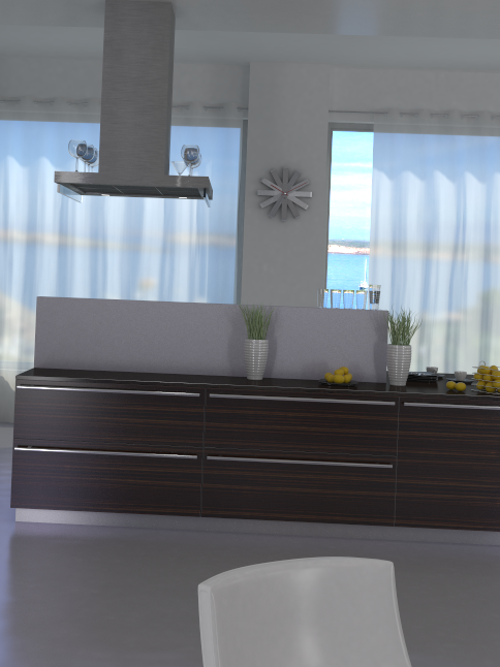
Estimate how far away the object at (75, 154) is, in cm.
598.1
